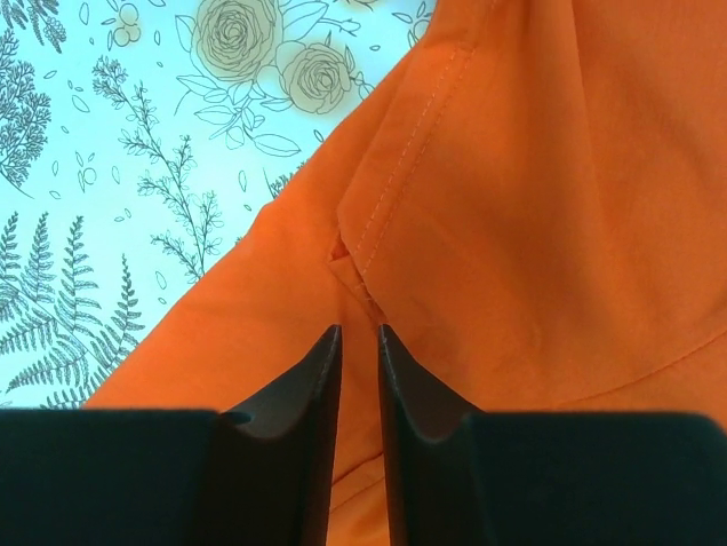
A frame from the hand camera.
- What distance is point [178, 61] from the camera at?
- 189 mm
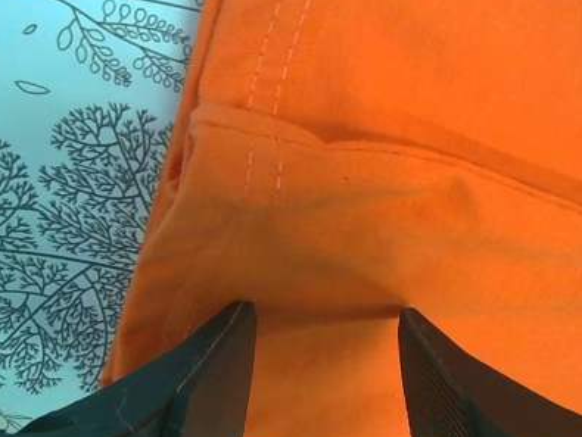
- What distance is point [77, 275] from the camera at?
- 146 mm
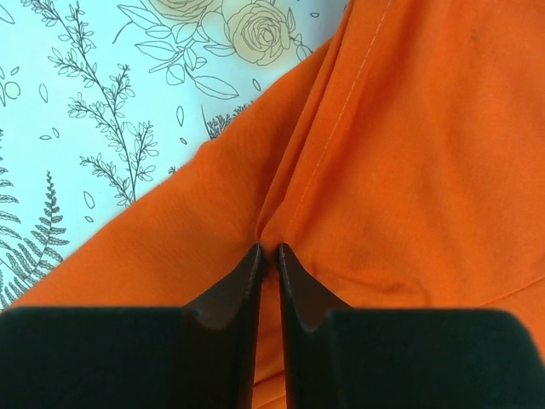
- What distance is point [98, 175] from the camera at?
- 155 mm
